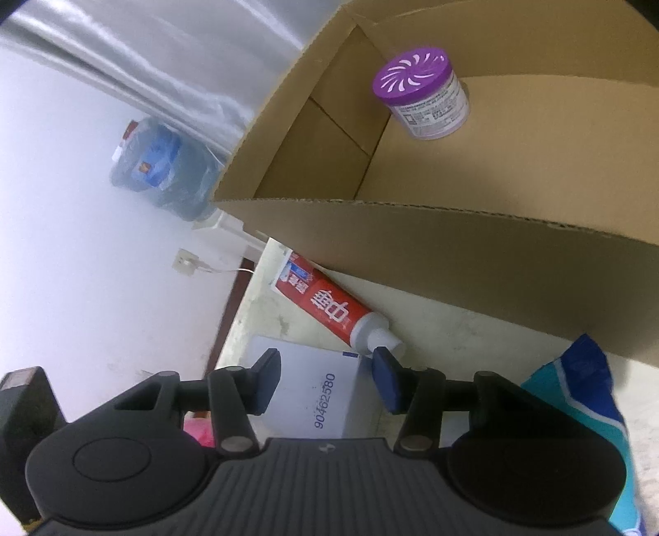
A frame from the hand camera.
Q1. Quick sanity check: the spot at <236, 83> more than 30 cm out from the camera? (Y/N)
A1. Y.

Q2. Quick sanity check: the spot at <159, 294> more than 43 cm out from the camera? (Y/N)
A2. Y.

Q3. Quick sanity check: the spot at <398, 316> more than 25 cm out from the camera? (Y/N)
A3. N.

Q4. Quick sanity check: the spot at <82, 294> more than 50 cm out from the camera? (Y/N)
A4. Y.

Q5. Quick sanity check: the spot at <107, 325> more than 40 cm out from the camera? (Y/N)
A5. Y.

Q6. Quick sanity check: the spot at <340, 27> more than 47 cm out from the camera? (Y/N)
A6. N.

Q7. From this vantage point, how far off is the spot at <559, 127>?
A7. I'd estimate 14.1 cm.

